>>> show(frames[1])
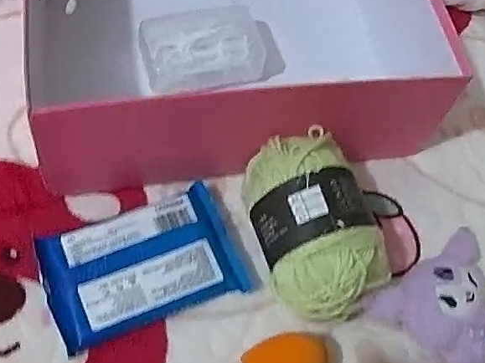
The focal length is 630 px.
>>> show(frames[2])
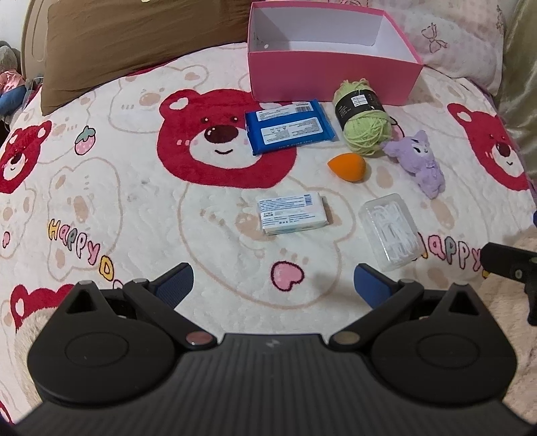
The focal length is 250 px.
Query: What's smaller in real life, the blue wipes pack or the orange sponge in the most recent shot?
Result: the orange sponge
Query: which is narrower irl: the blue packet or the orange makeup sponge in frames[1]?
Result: the orange makeup sponge
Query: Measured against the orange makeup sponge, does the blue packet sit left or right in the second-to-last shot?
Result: left
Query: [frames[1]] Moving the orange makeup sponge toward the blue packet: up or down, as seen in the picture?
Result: up
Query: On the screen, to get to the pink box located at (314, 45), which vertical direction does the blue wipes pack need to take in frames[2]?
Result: up
